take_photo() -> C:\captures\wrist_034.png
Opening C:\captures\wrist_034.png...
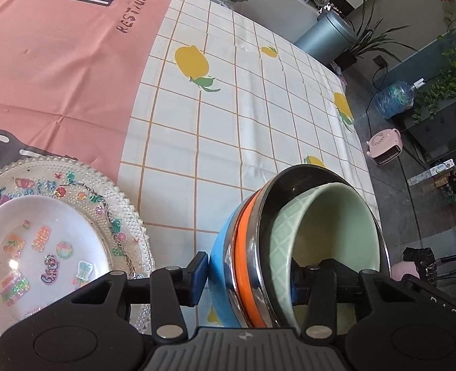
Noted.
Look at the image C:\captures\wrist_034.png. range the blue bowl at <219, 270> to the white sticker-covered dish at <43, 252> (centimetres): 11
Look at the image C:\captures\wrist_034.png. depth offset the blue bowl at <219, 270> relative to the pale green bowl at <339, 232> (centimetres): -4
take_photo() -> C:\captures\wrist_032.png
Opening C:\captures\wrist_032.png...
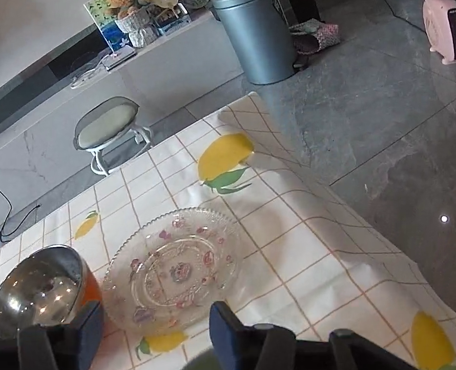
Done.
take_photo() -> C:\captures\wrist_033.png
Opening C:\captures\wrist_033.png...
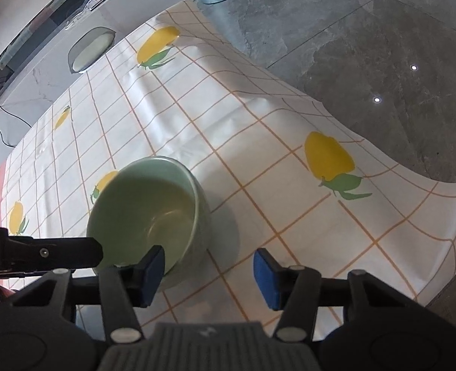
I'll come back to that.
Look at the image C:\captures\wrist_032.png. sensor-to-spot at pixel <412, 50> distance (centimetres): 125
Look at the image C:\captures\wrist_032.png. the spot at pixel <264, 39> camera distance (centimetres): 131
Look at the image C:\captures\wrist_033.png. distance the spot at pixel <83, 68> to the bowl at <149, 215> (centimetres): 115
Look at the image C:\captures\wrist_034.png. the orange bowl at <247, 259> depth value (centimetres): 11
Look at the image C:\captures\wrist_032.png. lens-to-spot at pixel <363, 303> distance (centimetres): 25
